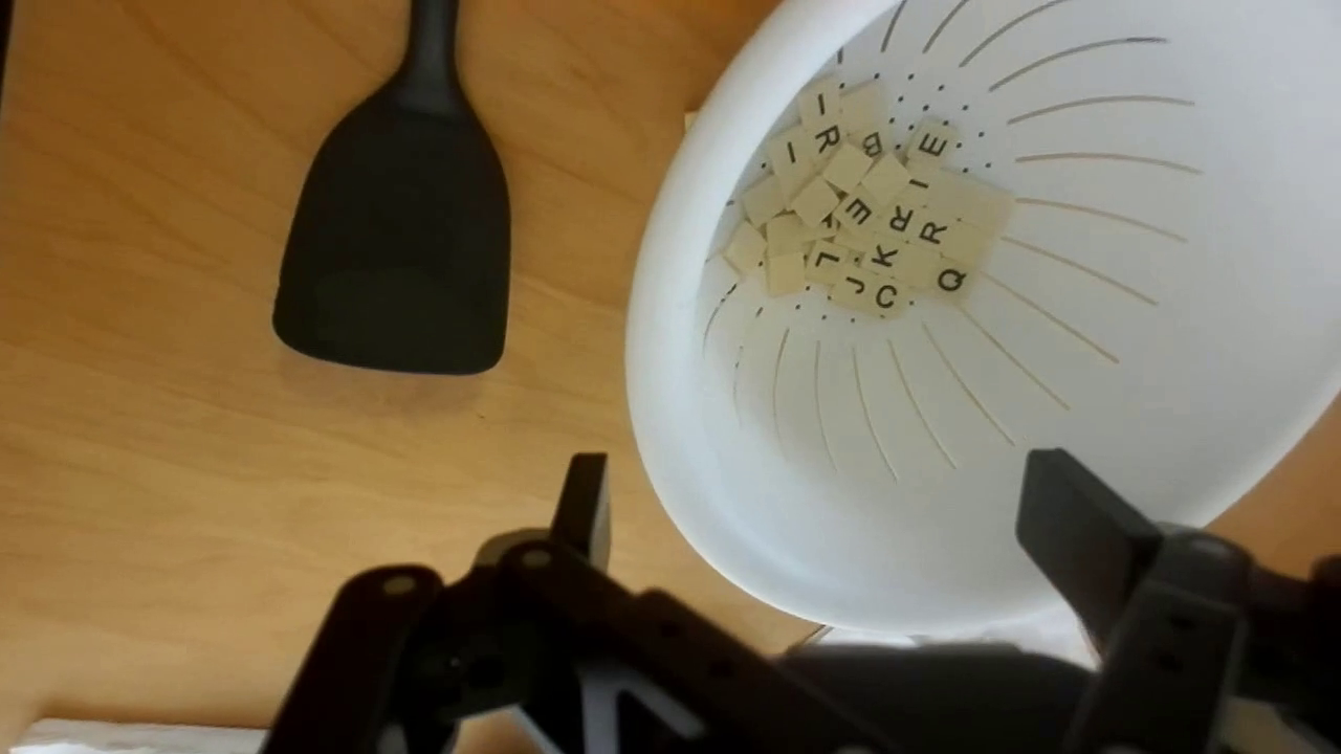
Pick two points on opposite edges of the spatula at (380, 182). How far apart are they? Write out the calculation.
True size ≈ 8.0 cm
Edge pixels: (306, 178), (507, 191)
Size in pixels = √((507 - 306)² + (191 - 178)²) = 201 px
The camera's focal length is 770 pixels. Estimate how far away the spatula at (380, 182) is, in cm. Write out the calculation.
Distance = focal length · true size / size in pixels = 770 · 8.0 / 201 = 30.6 cm
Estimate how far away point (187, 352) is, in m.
0.364
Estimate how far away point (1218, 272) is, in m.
0.302
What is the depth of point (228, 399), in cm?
37.9
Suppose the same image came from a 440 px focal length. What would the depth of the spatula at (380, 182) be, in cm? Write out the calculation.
Distance = focal length · true size / size in pixels = 440 · 8.0 / 201 = 17.5 cm
